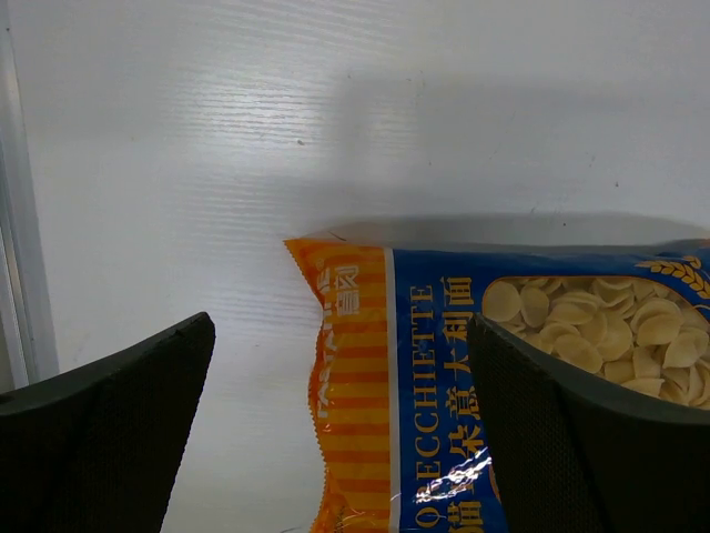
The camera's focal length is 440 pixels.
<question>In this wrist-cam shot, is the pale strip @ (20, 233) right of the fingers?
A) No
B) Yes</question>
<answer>A)</answer>
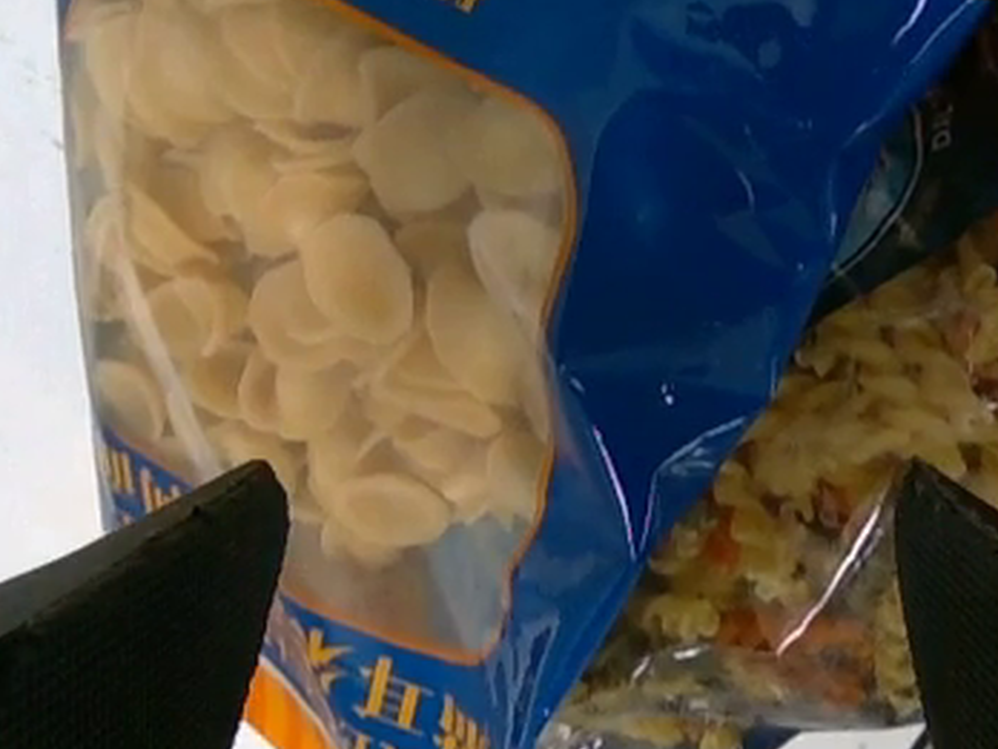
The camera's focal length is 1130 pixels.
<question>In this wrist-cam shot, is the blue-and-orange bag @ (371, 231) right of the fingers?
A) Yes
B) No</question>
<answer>B)</answer>
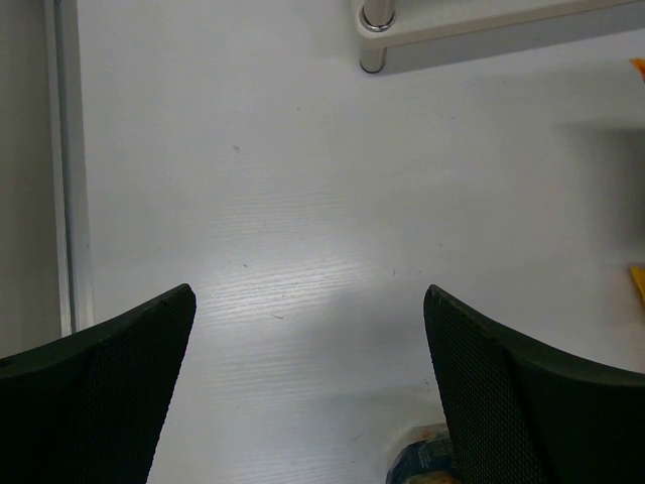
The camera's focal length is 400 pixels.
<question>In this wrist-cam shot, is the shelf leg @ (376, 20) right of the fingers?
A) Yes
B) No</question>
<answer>A)</answer>
